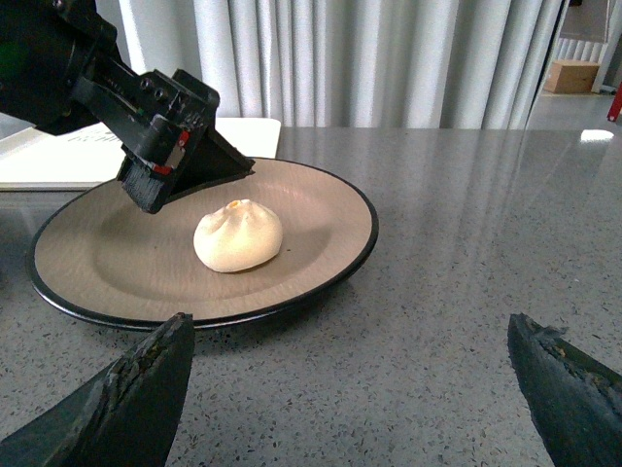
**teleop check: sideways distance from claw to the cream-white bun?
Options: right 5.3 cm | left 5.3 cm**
left 5.3 cm

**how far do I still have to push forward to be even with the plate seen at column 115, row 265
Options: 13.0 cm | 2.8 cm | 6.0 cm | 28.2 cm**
13.0 cm

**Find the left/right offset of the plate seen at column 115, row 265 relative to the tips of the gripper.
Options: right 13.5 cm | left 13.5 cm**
left 13.5 cm

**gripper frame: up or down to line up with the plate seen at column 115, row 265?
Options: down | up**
down

